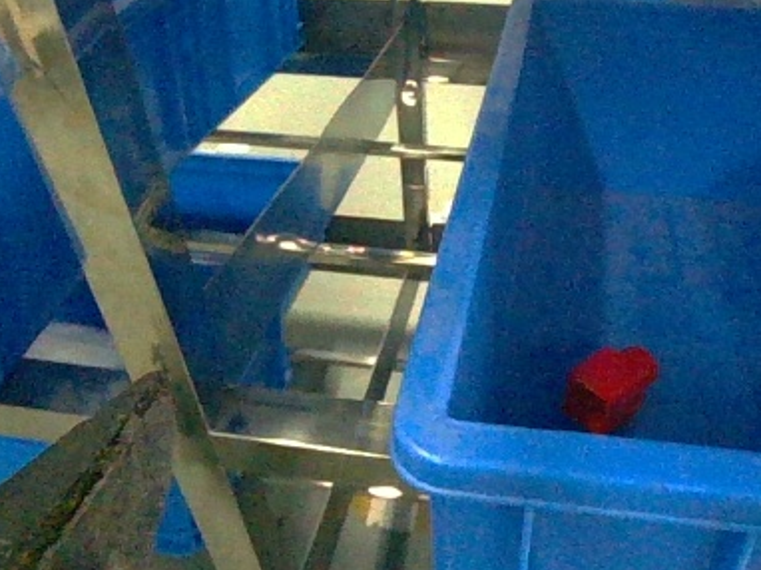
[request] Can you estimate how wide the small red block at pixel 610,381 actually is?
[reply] 6.0cm or so.
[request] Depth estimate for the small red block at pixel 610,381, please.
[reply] 45.6cm from the camera.
